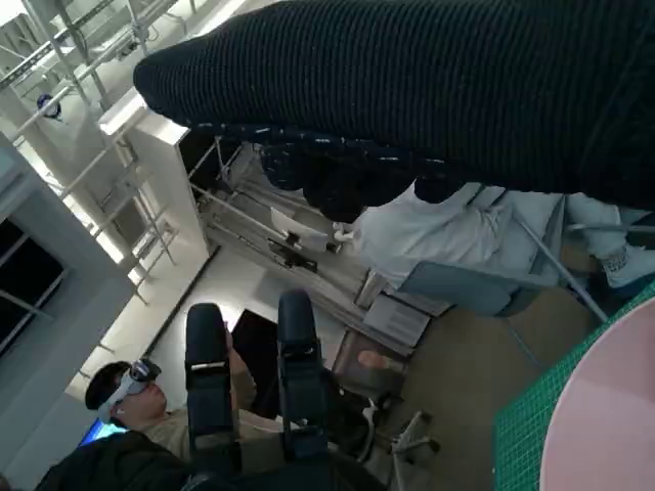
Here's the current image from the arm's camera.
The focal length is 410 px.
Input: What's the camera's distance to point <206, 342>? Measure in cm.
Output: 16.5 centimeters
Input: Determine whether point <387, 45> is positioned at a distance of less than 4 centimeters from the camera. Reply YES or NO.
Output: NO
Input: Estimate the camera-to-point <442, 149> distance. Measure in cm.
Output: 7.7 centimeters
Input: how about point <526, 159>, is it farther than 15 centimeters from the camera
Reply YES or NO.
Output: NO
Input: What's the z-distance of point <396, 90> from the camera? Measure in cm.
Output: 7.5 centimeters
